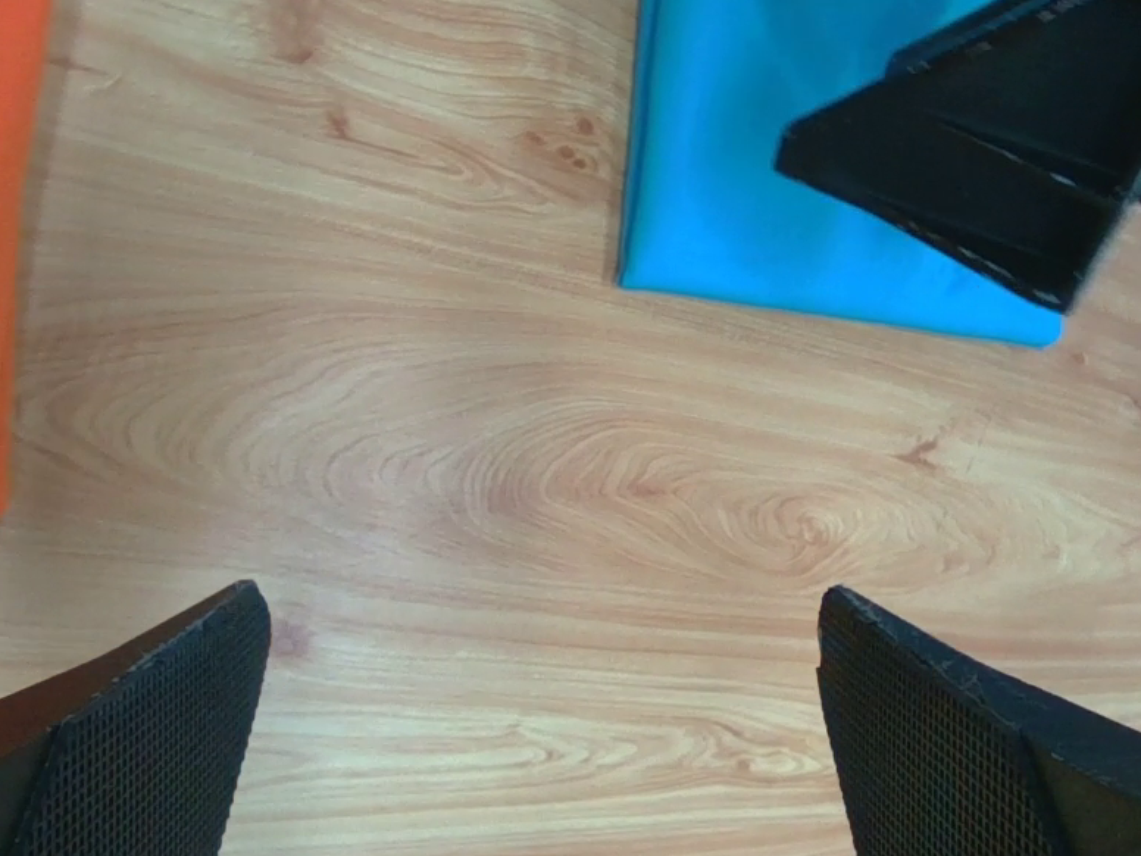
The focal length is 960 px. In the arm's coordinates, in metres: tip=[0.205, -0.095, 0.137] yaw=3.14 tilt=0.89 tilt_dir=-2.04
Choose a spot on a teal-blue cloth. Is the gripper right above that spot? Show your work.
Teal-blue cloth: pixel (777, 22)
Spot straight below the gripper: (307, 503)
Error right in the picture ≈ 0.147 m
Error up in the picture ≈ 0.149 m
Picture right, in the arm's axes = (cos(yaw), sin(yaw)) = (cos(3.14), sin(3.14)) = (-1.000, 0.002)
Picture up, in the arm's axes = (-sin(yaw), cos(yaw)) = (-0.002, -1.000)
Move = error right × picture right + error up × picture up = 0.147 × (-1.000, 0.002) + 0.149 × (-0.002, -1.000) = (-0.147, -0.149) m
New position = tip + move = (0.205, -0.095) + (-0.147, -0.149) = (0.058, -0.244) m
Distance to move = √((-0.147)² + (-0.149)²) = 0.209 m
Lined up (within 0.02 m)? 0.209 ≥ 0.02, so no
